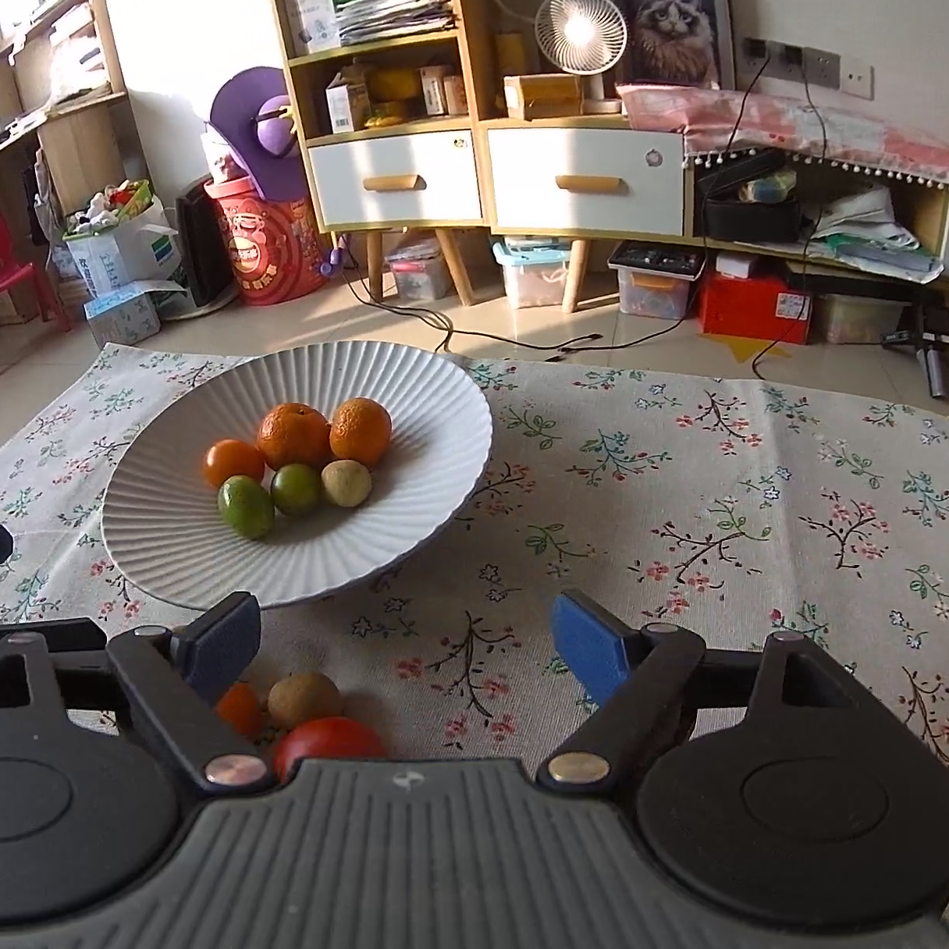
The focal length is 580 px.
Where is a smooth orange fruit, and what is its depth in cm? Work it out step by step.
Location: (360, 432)
Endpoints: (352, 459), (370, 399)
Apparent size = sqrt((370 - 352)^2 + (459 - 399)^2) = 63 px
True size: about 3.3 cm
Depth = focal length * true size / apparent size = 580 * 3.3 / 63 = 30.4 cm
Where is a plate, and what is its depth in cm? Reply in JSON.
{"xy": [165, 534], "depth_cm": 27.7}
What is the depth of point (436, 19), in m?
0.81
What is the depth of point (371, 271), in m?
1.26
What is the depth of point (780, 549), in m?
0.23
